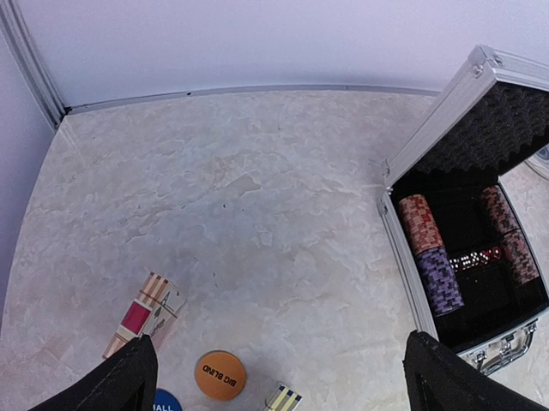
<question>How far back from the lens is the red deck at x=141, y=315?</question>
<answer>22.4 centimeters</answer>
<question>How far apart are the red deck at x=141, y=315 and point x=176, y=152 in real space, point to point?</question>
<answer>24.5 centimeters</answer>
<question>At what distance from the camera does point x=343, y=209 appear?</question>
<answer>36.5 centimeters</answer>
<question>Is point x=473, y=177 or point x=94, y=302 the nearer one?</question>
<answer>Point x=94, y=302</answer>
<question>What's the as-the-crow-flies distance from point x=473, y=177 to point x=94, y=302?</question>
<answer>49.8 centimeters</answer>
